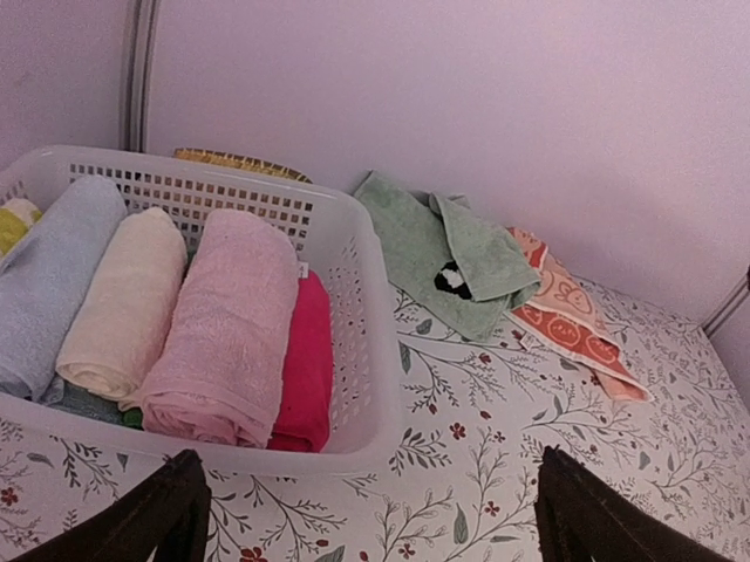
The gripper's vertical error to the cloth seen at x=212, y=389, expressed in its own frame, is 0.035 meters down.
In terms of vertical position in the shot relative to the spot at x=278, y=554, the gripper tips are further up.
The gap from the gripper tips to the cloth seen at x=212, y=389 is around 0.109 meters.
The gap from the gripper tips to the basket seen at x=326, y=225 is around 0.297 meters.
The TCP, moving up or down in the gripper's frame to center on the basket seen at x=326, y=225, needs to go 0.030 meters down.
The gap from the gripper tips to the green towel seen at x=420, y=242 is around 0.430 meters.
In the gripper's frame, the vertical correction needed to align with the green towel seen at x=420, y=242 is 0.094 meters down.
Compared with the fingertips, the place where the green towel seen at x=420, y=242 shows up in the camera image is higher.
